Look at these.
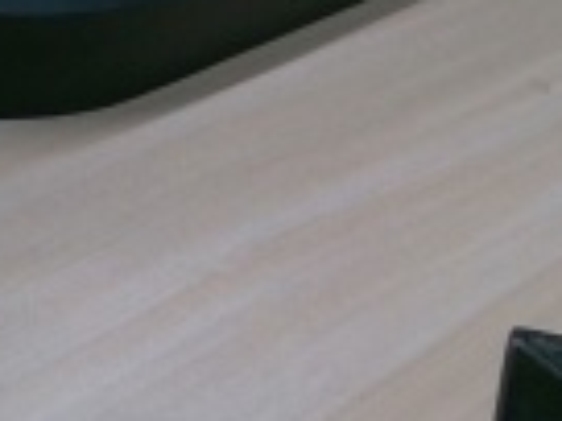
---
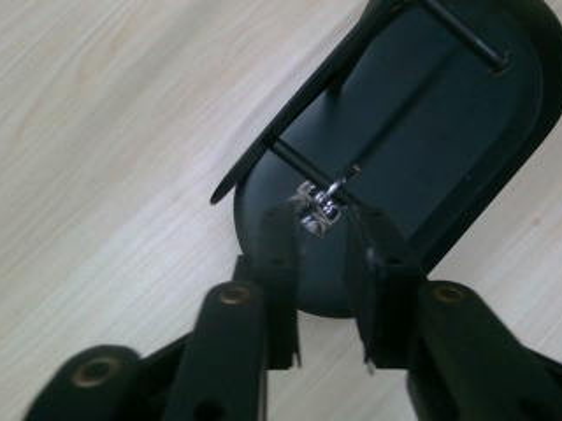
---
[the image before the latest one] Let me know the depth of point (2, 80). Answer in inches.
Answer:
7.6 in
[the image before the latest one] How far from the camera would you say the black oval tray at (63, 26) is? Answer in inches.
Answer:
7.4 in
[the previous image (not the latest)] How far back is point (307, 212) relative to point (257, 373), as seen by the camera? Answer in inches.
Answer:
1.3 in
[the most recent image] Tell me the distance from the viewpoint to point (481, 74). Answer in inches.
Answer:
11.9 in
